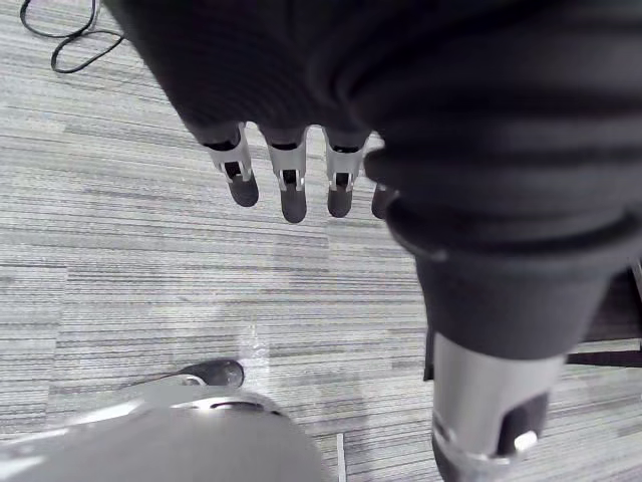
How far is the spot at pixel (128, 288) from me, looking through this camera? Use a full sentence.
Answer:
The camera sees the spot at pixel (128, 288) at a depth of 55 centimetres.
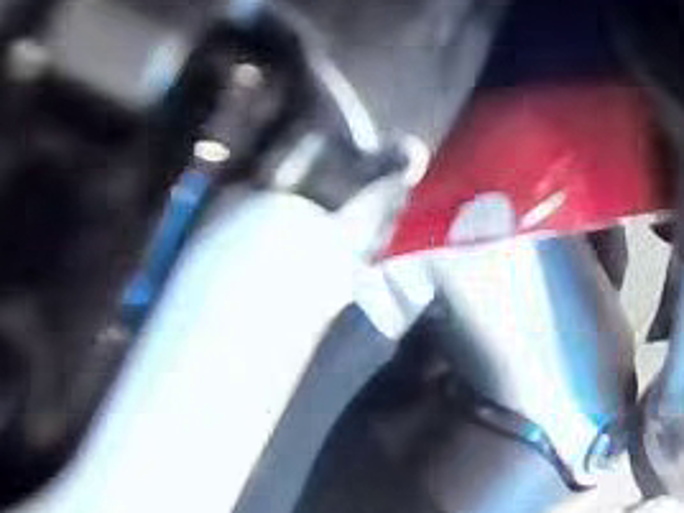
How far is the spot at pixel (44, 98) from me, looking through this camera? Use a full sentence.
Answer:
The camera sees the spot at pixel (44, 98) at a depth of 10 centimetres.
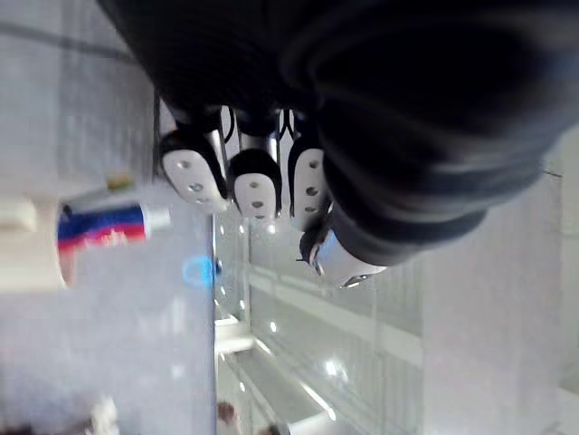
How far is the spot at pixel (374, 119) from me, looking through this camera? Use a full sentence.
Answer:
The camera sees the spot at pixel (374, 119) at a depth of 6 centimetres.
